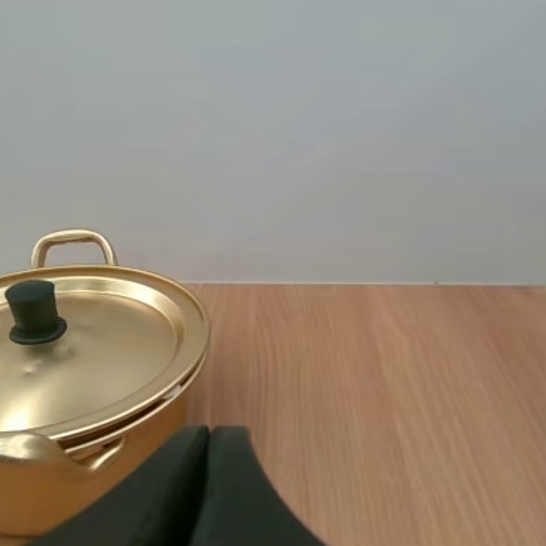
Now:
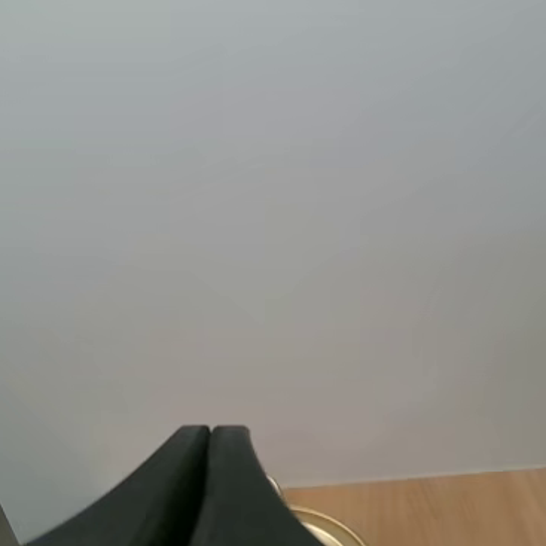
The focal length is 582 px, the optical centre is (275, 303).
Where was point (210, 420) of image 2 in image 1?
[45, 195]
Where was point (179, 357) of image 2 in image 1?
[10, 109]
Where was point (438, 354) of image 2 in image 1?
[311, 143]
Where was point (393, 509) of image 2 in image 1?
[241, 309]
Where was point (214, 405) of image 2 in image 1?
[52, 177]
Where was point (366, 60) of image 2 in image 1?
out of view
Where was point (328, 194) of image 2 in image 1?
out of view
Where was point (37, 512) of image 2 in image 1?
out of view
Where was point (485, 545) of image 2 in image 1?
[331, 342]
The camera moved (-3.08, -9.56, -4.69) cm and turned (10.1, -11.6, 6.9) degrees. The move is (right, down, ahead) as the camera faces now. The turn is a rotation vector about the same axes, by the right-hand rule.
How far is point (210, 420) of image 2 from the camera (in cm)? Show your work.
Match in image 1: (45, 195)
Lens distortion: small
With the camera's turn undone = (45, 195) rotated by (-10.1, 11.6, -6.9) degrees = (170, 322)
Shift in y = 322 - 420 = -98 px
Pixels from centre = 322 - 303 = 19 px
Depth = (focal length · move down - pixels from centre · move ahead) / shift = (582 · (-9.56) - 19 · (-4.69)) / (-98) = (-5563.92 - (-89.11)) / (-98) = -5474.81 / (-98) = 55.9 cm
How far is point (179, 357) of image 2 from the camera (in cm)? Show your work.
Match in image 1: (10, 109)
Lens distortion: small
With the camera's turn undone = (10, 109) rotated by (-10.1, 11.6, -6.9) degrees = (136, 250)
Shift in y = 250 - 357 = -107 px
Pixels from centre = 250 - 303 = -53 px
Depth = (focal length · move down - pixels from centre · move ahead) / shift = (582 · (-9.56) - (-53) · (-4.69)) / (-107) = (-5563.92 - 248.57) / (-107) = -5812.49 / (-107) = 54.3 cm
